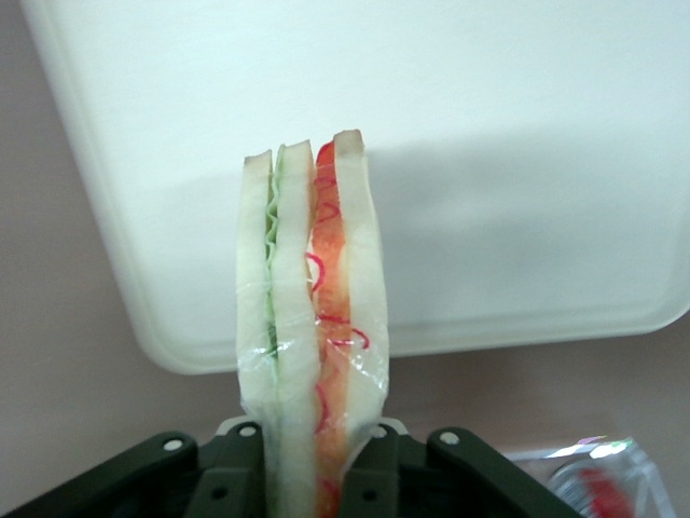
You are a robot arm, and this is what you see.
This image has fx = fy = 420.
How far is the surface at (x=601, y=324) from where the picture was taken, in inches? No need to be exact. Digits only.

11

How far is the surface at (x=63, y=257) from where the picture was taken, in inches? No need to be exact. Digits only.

11

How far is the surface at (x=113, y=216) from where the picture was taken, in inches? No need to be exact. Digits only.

10

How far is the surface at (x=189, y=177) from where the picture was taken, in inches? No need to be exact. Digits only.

10

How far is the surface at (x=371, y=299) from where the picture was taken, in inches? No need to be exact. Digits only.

5

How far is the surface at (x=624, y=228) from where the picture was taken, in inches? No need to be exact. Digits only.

10

